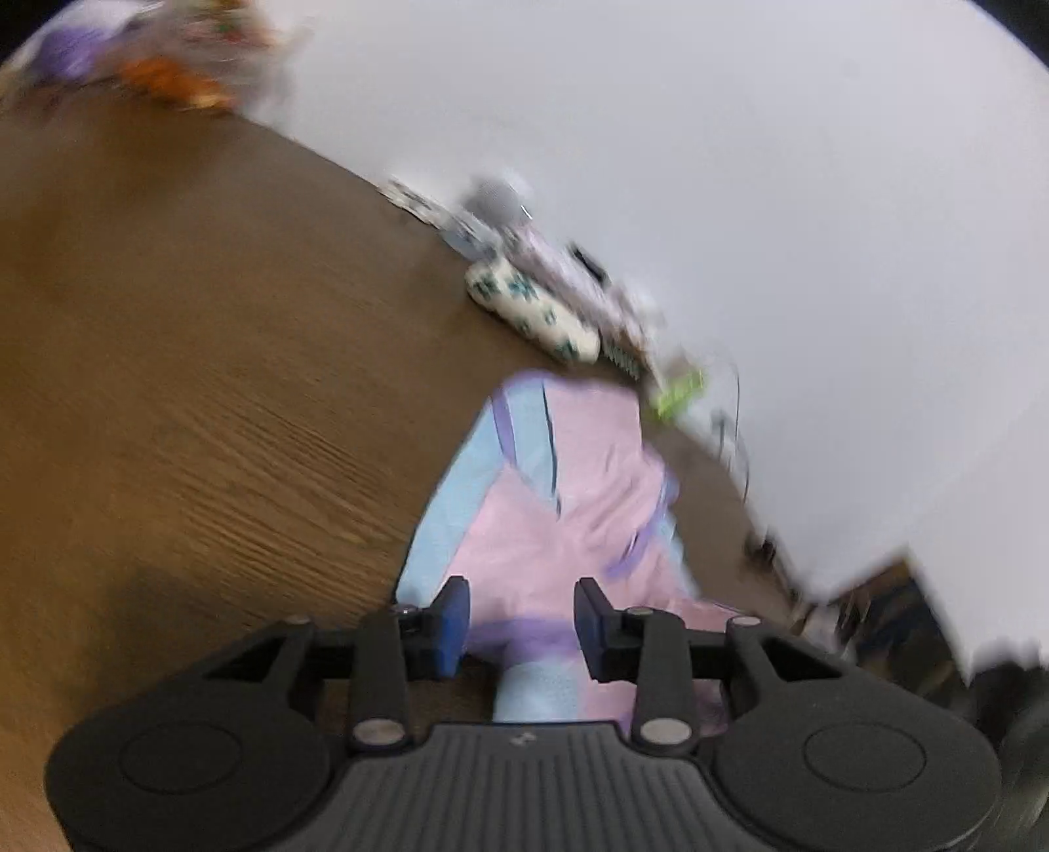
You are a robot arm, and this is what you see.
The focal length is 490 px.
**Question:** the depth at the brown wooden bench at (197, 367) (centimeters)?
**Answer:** 19.2 cm.

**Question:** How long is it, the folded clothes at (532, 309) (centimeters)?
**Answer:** 17.0 cm.

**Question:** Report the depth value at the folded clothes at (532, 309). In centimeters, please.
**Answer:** 47.2 cm.

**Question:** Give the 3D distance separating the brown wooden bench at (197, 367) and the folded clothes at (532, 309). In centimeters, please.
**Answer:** 34.4 cm.

